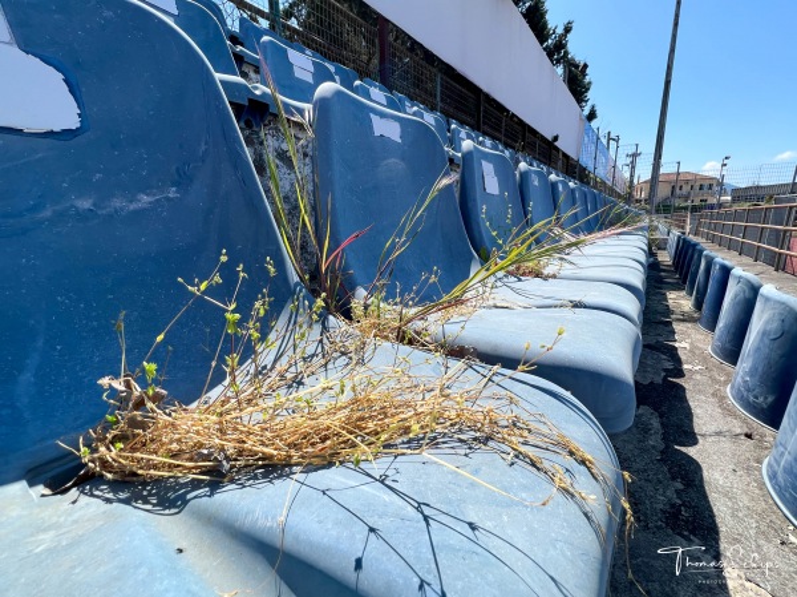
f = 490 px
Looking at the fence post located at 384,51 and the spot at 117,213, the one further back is the fence post located at 384,51.
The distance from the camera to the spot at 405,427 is 878 millimeters.
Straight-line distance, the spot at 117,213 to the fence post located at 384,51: 4372 millimeters.
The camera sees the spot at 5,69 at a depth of 852 millimeters.
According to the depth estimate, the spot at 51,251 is 885 millimeters from the camera.
